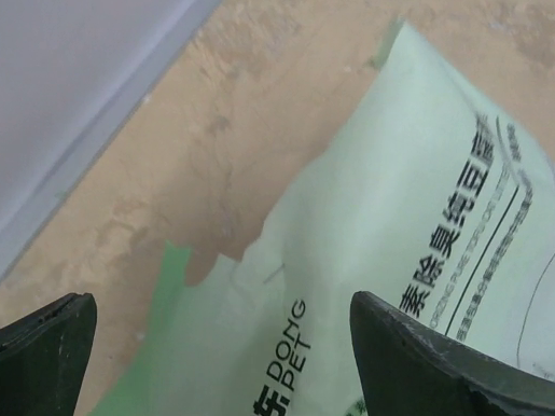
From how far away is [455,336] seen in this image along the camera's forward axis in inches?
7.54

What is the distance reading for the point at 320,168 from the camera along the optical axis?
0.186m

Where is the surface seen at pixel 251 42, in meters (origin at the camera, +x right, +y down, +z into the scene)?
(-0.025, -0.156, 0.441)

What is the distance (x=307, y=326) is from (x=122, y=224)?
0.705ft

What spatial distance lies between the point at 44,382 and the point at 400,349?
0.273ft

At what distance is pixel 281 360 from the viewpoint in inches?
6.76

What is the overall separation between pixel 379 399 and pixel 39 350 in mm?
84

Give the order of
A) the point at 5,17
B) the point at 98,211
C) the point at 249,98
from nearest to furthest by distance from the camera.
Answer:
the point at 5,17
the point at 98,211
the point at 249,98

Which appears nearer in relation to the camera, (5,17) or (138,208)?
(5,17)

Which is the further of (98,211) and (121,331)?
(98,211)

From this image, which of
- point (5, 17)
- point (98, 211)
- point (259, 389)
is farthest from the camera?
point (98, 211)

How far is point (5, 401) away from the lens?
0.286ft

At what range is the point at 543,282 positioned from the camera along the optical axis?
204mm

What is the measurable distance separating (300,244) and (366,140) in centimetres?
4.7

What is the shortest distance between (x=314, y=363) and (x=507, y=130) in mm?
126

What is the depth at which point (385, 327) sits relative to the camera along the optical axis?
116mm

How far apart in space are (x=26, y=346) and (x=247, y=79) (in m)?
0.357

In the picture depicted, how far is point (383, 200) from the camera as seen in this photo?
179 millimetres

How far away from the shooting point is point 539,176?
204 mm

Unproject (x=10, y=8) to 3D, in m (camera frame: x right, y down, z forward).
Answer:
(-0.163, -0.121, 0.273)

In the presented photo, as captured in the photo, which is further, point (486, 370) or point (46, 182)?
point (46, 182)

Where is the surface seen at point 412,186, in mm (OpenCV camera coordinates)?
(51, -8, 181)

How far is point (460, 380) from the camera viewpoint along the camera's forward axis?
0.265 feet
